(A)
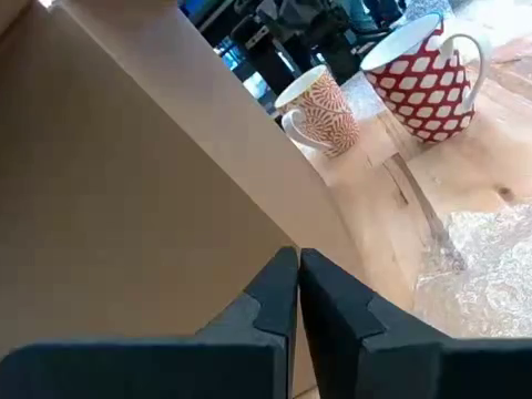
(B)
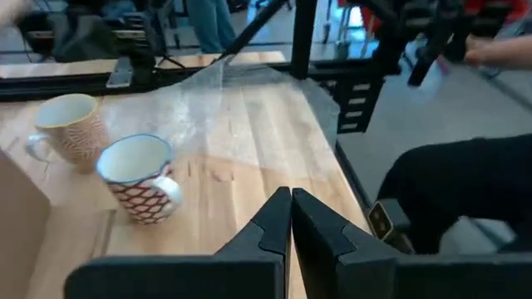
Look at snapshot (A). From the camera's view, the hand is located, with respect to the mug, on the left.
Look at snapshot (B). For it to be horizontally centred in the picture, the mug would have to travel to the right.
